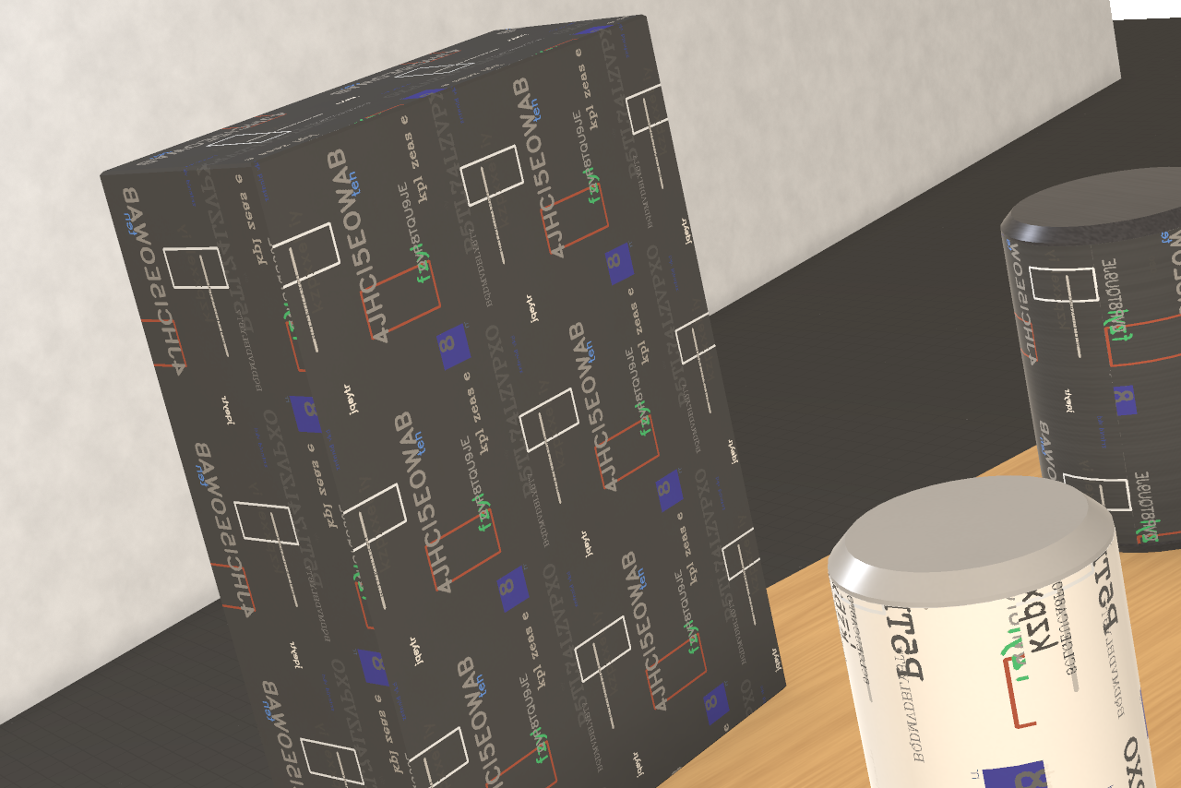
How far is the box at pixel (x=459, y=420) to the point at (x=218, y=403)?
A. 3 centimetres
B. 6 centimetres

B.

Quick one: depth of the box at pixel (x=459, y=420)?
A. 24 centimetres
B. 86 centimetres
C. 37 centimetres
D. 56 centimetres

D.

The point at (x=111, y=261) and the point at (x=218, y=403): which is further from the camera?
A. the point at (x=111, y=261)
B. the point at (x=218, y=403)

A.

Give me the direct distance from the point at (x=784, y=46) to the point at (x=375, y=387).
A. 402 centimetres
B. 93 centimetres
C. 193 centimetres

A.

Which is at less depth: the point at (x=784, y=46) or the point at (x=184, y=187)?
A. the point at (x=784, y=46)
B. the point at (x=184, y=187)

B.

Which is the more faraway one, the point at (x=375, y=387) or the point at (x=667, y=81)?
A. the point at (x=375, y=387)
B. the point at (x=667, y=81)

B.

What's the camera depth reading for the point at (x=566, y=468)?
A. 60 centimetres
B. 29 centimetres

A.

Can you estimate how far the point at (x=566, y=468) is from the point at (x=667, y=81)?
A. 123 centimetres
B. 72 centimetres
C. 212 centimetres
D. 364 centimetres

D.

